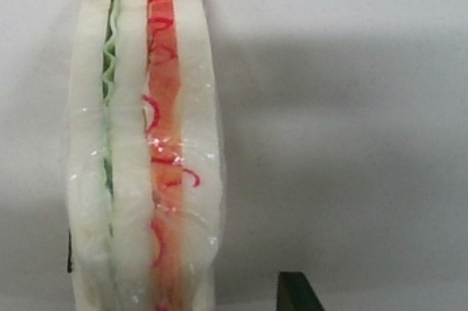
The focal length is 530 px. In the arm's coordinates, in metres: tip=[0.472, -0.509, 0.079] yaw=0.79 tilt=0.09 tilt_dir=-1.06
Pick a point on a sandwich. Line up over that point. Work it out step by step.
Sandwich: pixel (148, 200)
Where the gripper would land: (127, 279)
Error right in the image ≈ 0.007 m
Error up in the image ≈ 0.025 m
Image right, in the arm's axes = (cos(yaw), sin(yaw)) = (cos(0.79), sin(0.79)) = (0.704, 0.710)
Image up, in the arm's axes = (-sin(yaw), cos(yaw)) = (-0.710, 0.704)
Move = error right * image right + error up * image up = 0.007 * (0.704, 0.710) + 0.025 * (-0.710, 0.704) = (-0.013, 0.023) m
Target = tip + move = (0.472, -0.509) + (-0.013, 0.023) = (0.459, -0.486) m
Length of the move = sqrt((-0.013)^2 + 0.023^2) = 0.026 m
Lined up to begin with (within 0.02 m)? 0.026 >= 0.02, so no
